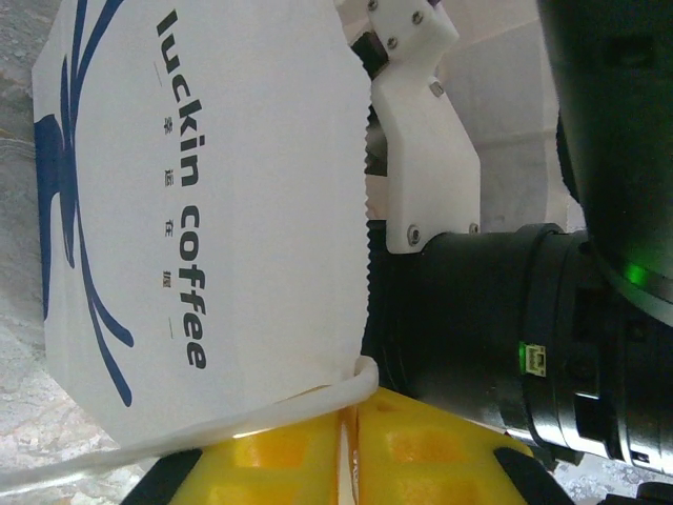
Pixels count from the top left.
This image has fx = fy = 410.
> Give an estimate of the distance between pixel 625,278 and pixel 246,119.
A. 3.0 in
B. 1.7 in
A
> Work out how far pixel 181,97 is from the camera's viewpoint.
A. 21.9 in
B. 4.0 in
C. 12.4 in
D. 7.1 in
B
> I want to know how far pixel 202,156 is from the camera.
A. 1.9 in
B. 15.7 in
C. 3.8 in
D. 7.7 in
C
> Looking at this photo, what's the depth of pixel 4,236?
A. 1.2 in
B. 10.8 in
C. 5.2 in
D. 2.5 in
B
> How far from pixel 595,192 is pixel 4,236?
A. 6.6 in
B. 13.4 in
B
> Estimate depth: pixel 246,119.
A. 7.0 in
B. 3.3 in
B
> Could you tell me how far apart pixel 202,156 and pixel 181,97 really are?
0.7 in
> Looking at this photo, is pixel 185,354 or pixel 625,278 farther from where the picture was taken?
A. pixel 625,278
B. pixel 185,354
B
